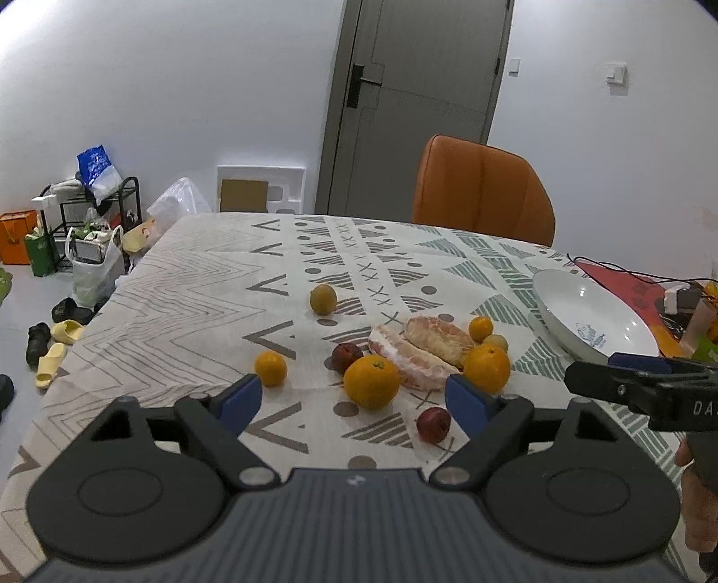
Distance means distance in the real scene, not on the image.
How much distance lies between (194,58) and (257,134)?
1.806 ft

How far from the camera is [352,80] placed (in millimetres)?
1367

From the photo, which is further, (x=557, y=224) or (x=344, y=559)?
(x=557, y=224)

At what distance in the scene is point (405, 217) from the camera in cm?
181.7

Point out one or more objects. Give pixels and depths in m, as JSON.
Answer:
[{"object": "grey door", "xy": [417, 103], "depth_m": 1.471}, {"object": "patterned tablecloth", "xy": [188, 287], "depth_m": 0.313}, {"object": "empty white bowl", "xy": [557, 295], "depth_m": 0.398}, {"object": "rack", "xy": [139, 198], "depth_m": 1.468}, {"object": "orange chair", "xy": [483, 192], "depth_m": 0.834}]

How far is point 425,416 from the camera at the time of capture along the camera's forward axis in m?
0.211

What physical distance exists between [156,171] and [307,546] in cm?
188.3

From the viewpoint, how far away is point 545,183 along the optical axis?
47.75 inches

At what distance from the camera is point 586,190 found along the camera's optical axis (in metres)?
0.979

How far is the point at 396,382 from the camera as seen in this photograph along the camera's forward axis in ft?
0.751

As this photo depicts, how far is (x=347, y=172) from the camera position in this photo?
1.633m

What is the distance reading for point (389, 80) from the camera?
54.49 inches

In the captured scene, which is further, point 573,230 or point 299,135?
point 299,135

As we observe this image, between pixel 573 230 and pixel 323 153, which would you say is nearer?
pixel 573 230

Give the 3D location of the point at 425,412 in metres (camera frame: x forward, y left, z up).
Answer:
(0.214, -0.047, -0.076)

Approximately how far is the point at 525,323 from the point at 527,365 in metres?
0.072

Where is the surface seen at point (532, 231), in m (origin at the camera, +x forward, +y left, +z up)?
(0.847, -0.508, 0.196)

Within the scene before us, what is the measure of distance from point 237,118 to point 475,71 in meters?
1.254
